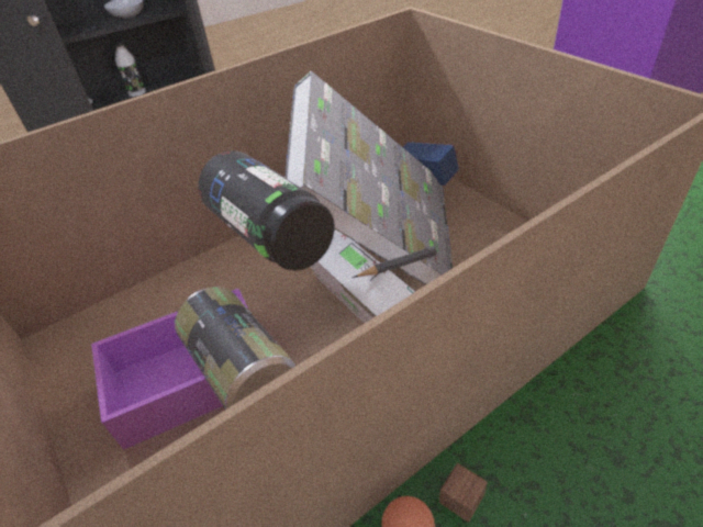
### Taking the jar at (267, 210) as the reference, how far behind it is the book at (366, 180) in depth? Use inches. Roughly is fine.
6 in

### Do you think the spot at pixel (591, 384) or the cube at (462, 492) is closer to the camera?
the cube at (462, 492)

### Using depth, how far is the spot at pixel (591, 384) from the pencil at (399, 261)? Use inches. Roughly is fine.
9 in

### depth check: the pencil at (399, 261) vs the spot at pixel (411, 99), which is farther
the spot at pixel (411, 99)

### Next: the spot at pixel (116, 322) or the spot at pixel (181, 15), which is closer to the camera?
the spot at pixel (116, 322)

